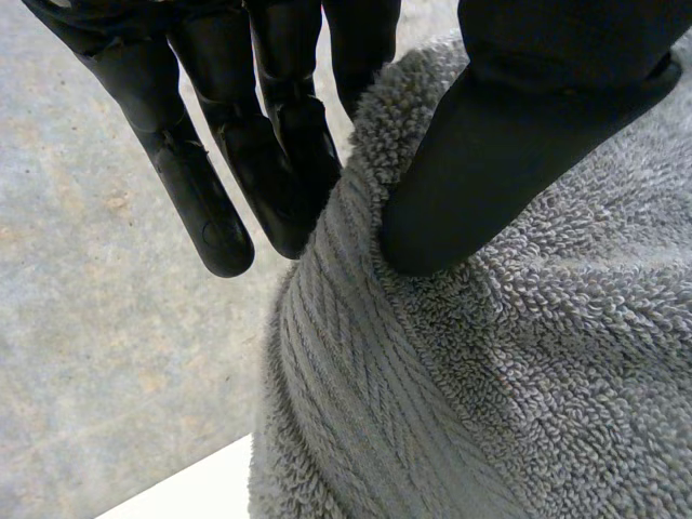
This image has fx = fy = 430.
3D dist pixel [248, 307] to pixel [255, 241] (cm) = 10.6
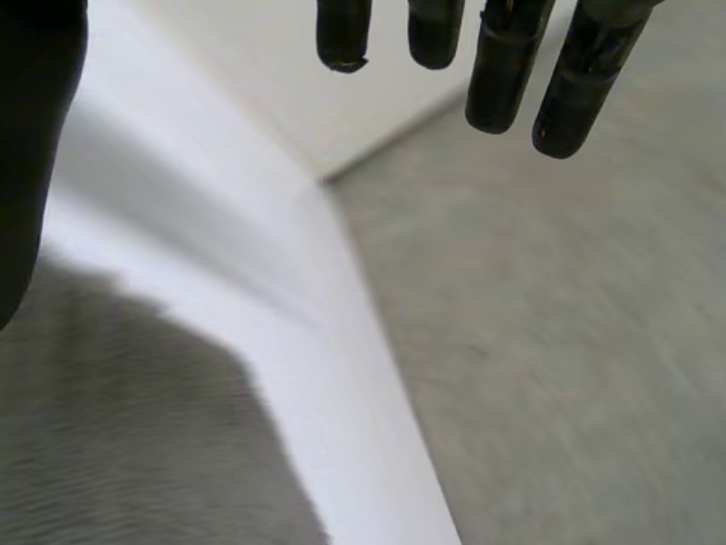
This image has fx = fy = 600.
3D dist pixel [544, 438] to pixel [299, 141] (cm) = 49.6
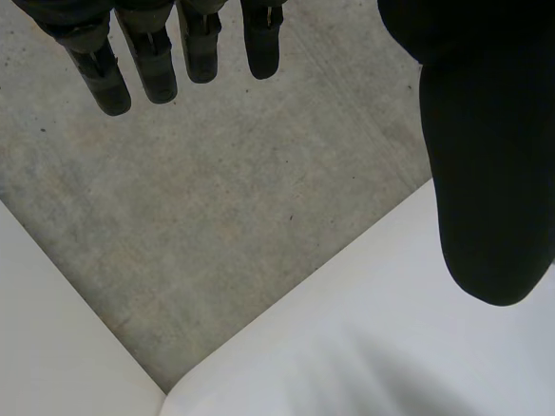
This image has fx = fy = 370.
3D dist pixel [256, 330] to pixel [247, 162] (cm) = 27.7
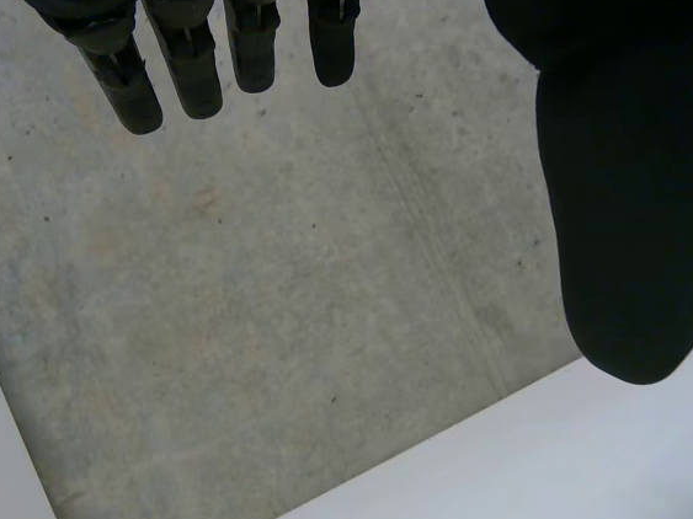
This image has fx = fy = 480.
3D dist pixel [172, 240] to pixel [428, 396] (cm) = 39.3
